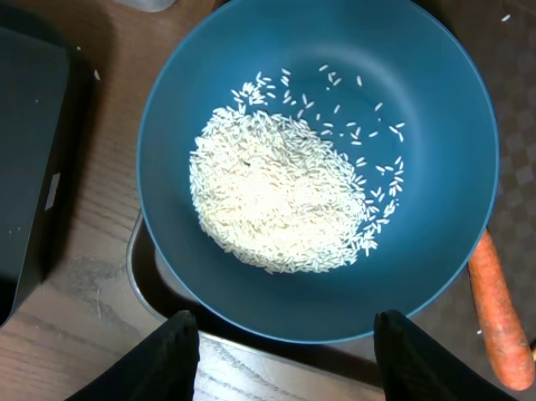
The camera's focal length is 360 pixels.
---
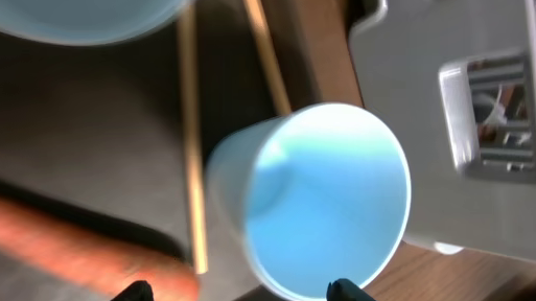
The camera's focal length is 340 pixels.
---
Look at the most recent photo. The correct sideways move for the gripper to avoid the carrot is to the right.
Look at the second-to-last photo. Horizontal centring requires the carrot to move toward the left.
